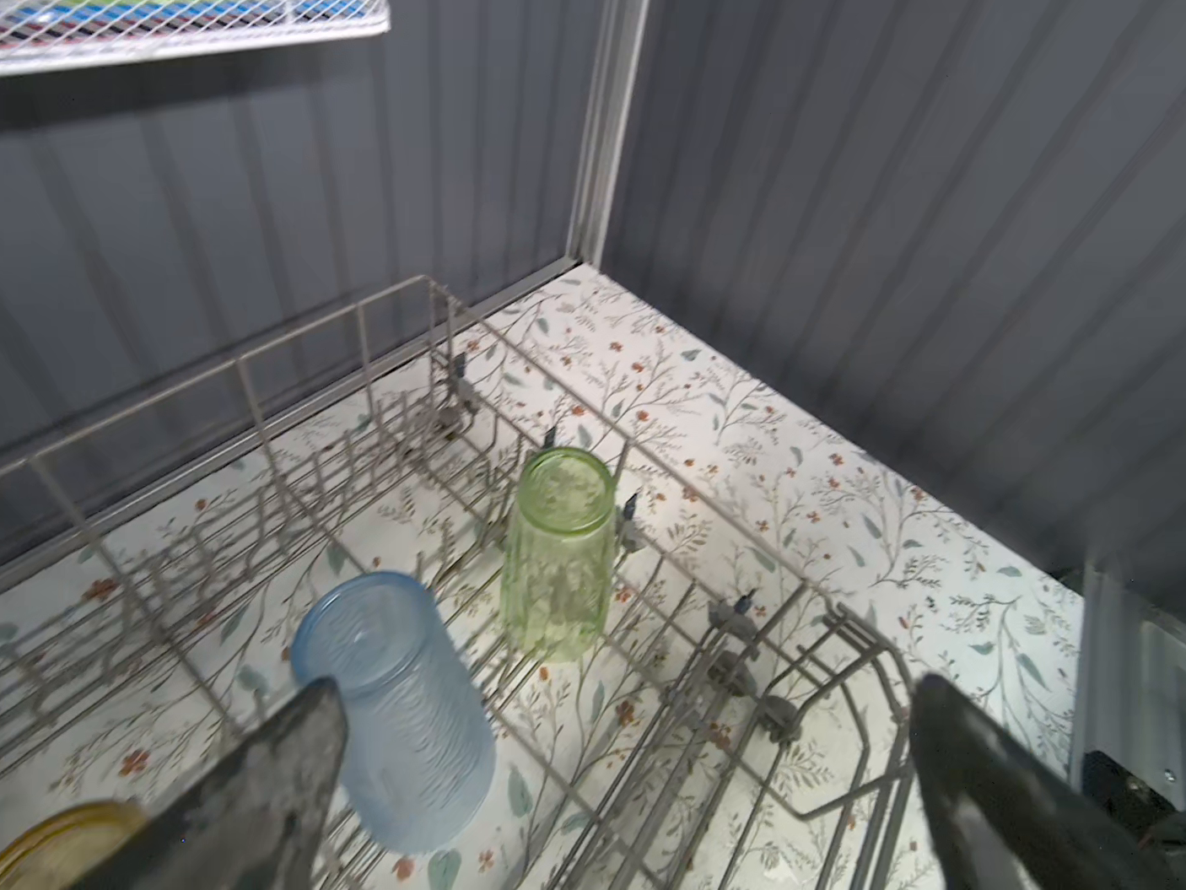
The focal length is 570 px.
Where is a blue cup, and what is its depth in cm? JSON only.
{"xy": [419, 744], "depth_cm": 27.9}
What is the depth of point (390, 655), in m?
0.261
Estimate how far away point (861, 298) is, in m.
0.647
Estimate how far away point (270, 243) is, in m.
0.470
